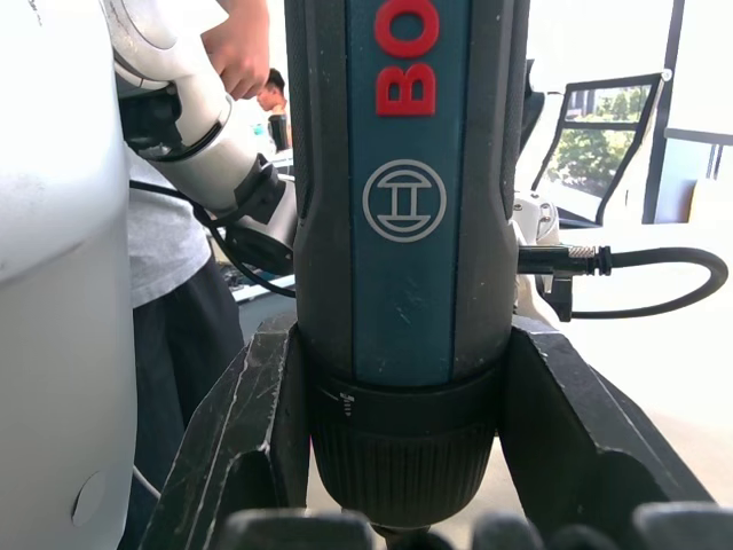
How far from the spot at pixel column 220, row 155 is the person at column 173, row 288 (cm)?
The person at column 173, row 288 and the spot at pixel column 220, row 155 are 38.2 cm apart.
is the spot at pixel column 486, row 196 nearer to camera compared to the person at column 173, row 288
yes
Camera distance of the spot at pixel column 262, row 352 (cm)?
The camera is separated from the spot at pixel column 262, row 352 by 7.3 cm.
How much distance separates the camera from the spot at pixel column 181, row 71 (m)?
The estimated depth of the spot at pixel column 181, row 71 from the camera is 0.226 m.
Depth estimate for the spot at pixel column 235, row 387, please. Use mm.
From the lens, the spot at pixel column 235, row 387 is about 65 mm away.
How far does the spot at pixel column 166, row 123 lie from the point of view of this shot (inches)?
In this image, the depth of the spot at pixel column 166, row 123 is roughly 9.5 in.
